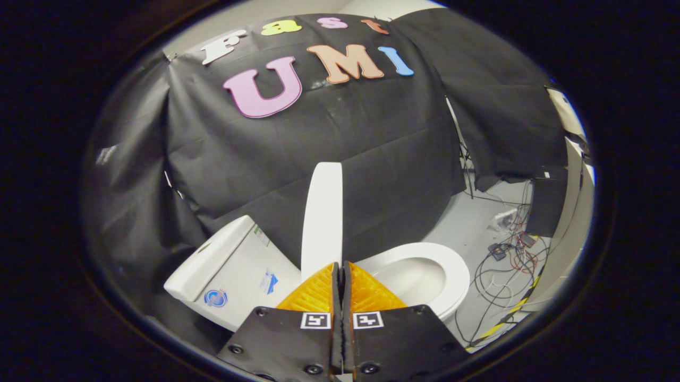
I'm trying to figure out how much farther back the spot at pixel (303, 80) is than the tank near (222, 265). Any idea? Use centimetres.

28.4

I want the one farther from the camera, the floor near (467, 218) or the seat near (452, 271).

floor

Depth to the spot at pixel (270, 123), please. Use centimetres.

54.8

is the camera less than 100 cm away from the spot at pixel (349, 78)
True or false?

true

Find the distance between the spot at pixel (341, 121) and the camera. Use centimetres.

62.8

